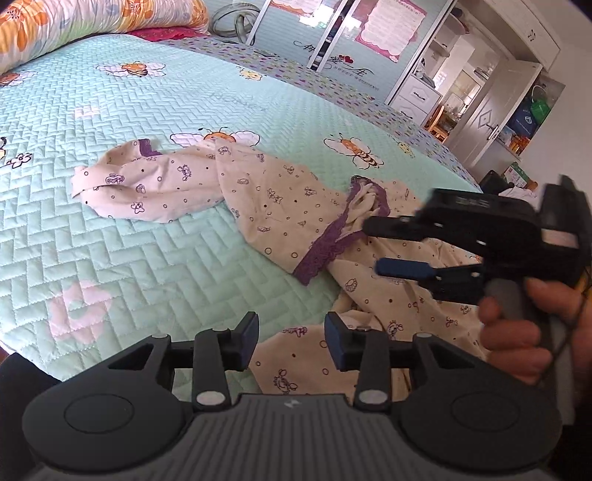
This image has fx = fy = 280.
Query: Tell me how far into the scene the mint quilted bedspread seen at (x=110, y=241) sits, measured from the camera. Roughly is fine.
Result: 20 cm
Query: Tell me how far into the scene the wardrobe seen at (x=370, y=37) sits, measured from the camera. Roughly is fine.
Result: 177 cm
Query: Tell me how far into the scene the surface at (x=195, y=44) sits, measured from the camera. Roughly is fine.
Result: 87 cm
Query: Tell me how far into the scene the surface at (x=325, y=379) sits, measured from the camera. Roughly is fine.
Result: 19 cm
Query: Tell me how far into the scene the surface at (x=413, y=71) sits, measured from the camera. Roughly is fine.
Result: 192 cm
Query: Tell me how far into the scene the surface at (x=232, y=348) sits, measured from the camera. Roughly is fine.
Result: 9 cm
